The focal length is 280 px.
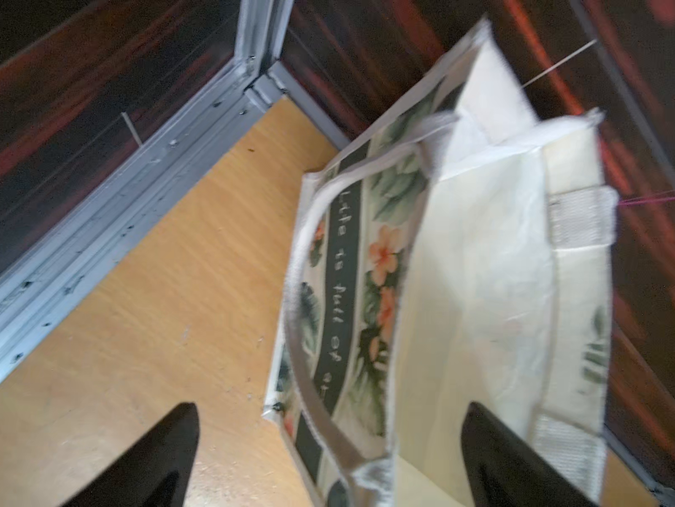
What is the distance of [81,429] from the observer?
269 mm

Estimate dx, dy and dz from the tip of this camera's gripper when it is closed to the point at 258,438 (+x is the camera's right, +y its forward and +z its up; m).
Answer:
(-0.092, 0.244, -0.160)

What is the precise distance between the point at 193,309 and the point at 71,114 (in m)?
0.202

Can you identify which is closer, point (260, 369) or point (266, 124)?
point (260, 369)

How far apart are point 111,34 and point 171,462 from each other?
10.15 inches

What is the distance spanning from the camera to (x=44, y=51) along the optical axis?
162mm

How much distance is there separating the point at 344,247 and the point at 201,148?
10.05 inches

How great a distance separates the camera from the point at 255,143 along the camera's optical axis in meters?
0.372

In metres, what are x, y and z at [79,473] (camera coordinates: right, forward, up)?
(-0.257, 0.264, -0.204)

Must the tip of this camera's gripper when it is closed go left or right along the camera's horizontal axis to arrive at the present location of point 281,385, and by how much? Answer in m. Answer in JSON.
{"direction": "left", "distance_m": 0.063}

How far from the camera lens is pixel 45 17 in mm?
150

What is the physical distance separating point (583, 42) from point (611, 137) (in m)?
0.068

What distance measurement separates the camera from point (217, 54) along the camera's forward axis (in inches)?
12.62

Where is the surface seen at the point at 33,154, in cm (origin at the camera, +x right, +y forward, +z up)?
(-23.9, 20.9, 7.3)

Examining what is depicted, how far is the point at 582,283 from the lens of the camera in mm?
228

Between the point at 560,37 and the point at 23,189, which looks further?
the point at 23,189

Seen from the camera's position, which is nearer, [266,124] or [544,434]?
[544,434]

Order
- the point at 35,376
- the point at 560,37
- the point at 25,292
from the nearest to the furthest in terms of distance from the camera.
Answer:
the point at 560,37
the point at 35,376
the point at 25,292

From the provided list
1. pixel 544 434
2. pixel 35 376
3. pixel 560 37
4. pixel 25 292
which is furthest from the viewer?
pixel 25 292

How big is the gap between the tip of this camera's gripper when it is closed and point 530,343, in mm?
221

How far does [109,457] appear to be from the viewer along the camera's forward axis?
0.065 m

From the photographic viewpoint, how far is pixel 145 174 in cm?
33.4

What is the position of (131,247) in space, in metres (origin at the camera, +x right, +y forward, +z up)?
(-0.230, 0.303, 0.006)

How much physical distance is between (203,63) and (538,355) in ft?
1.390

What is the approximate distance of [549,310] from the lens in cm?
23.9

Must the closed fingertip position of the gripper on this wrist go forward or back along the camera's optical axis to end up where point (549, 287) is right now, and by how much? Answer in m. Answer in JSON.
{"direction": "forward", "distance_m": 0.148}

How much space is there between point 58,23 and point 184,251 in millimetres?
208
